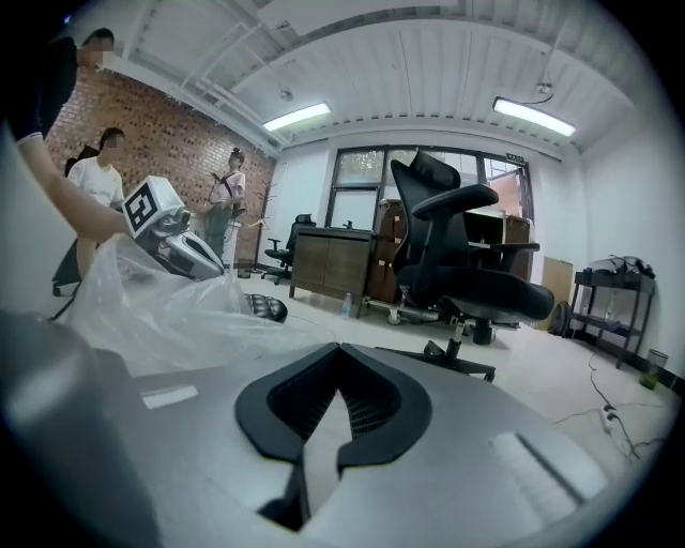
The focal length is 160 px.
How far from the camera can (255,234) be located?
2.807 meters

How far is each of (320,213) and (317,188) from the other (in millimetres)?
452

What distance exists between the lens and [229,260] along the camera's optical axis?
2177 mm

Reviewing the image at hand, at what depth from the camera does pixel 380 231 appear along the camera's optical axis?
1.320 m

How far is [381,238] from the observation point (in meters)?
1.311

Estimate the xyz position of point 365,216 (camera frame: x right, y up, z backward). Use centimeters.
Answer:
(41.9, 86.8, -263.4)

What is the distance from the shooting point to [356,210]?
269.8 cm

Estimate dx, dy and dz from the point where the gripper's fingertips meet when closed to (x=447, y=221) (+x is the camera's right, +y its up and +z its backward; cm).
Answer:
(27.9, 17.3, -25.1)

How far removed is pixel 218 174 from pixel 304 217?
1.670 m

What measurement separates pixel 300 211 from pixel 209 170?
1.698 m

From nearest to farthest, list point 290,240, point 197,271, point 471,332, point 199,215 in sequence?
point 197,271
point 471,332
point 199,215
point 290,240

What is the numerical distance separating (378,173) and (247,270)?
9.108ft

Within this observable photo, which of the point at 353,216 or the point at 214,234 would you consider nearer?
the point at 214,234

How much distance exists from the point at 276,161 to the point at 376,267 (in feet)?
11.173

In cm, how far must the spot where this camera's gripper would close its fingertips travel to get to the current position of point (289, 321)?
107.3

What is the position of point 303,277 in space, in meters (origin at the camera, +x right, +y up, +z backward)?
(-0.370, -0.096, -1.578)

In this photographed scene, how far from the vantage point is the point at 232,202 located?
1.714 metres

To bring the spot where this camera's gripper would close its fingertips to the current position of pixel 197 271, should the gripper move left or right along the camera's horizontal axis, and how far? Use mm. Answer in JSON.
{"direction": "left", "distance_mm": 207}

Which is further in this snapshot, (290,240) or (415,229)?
(290,240)

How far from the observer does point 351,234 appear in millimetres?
1368

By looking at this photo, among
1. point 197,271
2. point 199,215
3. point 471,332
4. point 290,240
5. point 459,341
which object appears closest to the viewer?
point 197,271

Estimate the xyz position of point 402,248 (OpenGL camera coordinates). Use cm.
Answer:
(24.8, 7.7, -61.5)

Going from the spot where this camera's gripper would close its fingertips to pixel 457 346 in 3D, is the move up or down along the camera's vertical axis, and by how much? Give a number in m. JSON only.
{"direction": "down", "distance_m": 0.254}

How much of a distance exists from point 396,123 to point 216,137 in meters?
2.945

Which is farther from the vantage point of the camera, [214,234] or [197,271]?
[214,234]

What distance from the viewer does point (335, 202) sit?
9.374ft

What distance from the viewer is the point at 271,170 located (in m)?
3.031
